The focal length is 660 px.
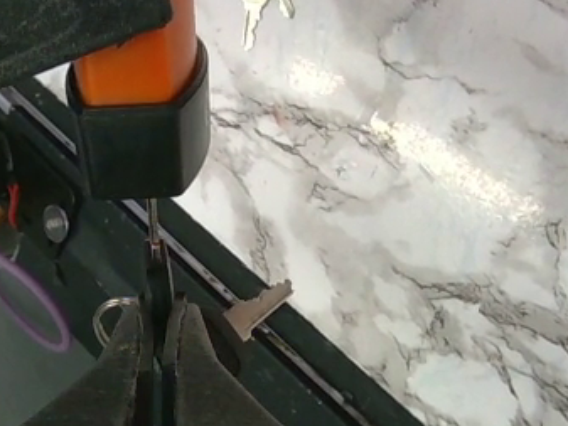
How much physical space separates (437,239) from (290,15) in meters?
0.143

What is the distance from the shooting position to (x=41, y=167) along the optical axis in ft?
1.648

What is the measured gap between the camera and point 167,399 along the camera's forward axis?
88mm

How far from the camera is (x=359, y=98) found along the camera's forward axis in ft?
1.153

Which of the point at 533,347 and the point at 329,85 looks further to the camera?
the point at 329,85

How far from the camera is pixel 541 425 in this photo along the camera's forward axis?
0.327 meters

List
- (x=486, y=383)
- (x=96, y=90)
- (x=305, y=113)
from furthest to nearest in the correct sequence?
(x=305, y=113), (x=486, y=383), (x=96, y=90)

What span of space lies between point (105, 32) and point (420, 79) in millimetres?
266

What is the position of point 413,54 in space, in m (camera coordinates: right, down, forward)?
(0.062, -0.077, 0.332)

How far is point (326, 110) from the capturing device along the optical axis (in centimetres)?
36.3

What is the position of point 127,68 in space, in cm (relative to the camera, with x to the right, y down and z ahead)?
(-2.2, -2.1, 9.3)

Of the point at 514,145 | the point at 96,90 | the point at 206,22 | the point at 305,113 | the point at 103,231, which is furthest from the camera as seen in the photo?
the point at 103,231

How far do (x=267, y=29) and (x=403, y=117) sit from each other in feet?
0.311

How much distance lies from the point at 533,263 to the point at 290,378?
161mm

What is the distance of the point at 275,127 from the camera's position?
0.383m

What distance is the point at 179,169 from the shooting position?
0.103 meters

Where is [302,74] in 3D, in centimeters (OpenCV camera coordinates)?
(0.9, -7.5, 36.8)

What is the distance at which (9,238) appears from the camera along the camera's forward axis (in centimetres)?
54.9

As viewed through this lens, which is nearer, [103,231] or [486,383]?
[486,383]

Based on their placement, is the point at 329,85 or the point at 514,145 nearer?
the point at 514,145

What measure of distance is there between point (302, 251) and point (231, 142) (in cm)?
7.9

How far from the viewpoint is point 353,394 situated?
1.272 feet

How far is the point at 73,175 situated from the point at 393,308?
0.864ft
